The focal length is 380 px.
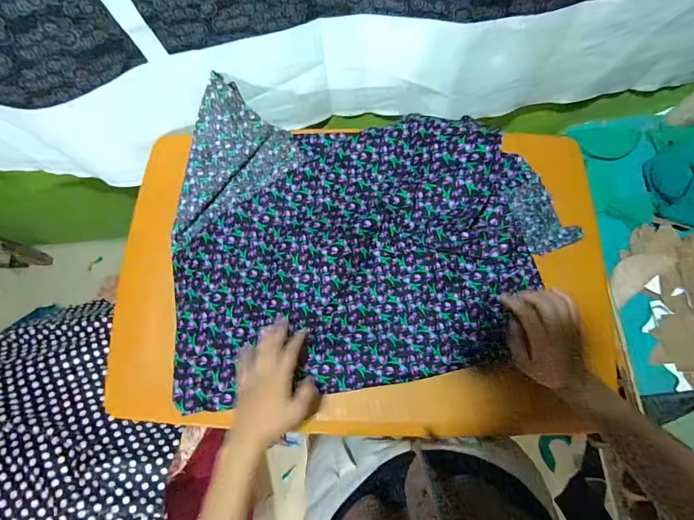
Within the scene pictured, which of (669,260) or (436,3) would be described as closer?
(436,3)

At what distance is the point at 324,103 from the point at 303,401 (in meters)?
0.546

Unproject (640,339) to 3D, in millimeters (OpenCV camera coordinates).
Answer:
(500, 135, 644)

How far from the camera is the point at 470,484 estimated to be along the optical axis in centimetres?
43.7

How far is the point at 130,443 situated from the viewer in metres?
0.621

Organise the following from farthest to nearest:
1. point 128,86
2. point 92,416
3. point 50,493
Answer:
point 128,86 → point 92,416 → point 50,493

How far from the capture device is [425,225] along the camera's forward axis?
528mm

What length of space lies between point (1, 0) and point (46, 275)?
121.2 centimetres

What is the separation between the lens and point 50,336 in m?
0.766

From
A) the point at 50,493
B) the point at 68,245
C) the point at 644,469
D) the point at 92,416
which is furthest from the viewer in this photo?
the point at 68,245

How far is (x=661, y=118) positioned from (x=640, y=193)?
7.54 inches

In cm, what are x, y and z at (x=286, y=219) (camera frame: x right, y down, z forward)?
(-9.7, -6.5, 61.0)

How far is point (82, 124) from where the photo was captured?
0.681 meters

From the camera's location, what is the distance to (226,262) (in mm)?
575

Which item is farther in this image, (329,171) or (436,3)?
(329,171)

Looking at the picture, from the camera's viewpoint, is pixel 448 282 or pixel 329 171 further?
pixel 329 171

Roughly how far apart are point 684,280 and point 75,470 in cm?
105.2

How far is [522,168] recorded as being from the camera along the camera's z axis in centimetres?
61.5

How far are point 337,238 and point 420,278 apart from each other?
0.450ft

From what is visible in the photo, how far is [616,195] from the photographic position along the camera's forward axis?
2.240 ft

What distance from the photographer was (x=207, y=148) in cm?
60.2

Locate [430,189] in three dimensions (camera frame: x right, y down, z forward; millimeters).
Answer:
(120, -102, 542)

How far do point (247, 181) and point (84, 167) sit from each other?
354 mm
